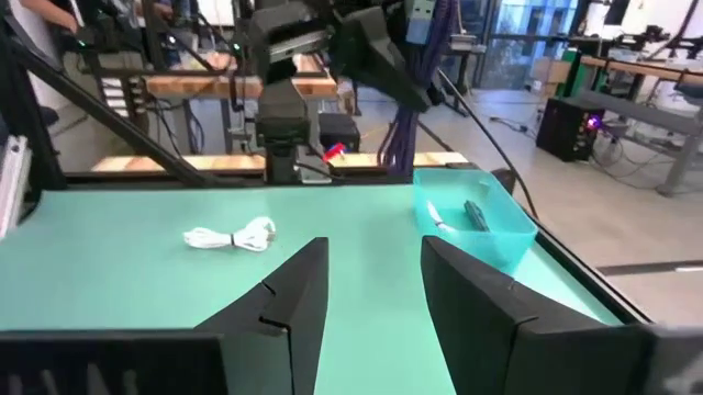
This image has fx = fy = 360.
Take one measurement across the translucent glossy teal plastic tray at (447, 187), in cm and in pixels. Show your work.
Physical span: about 18.1 cm
Opposite edges: (415, 184), (534, 240)
Span in the image = sqrt((534 - 415)^2 + (240 - 184)^2) = 132 px
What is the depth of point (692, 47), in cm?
292.9
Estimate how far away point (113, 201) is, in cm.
52.9
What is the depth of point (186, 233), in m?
0.452
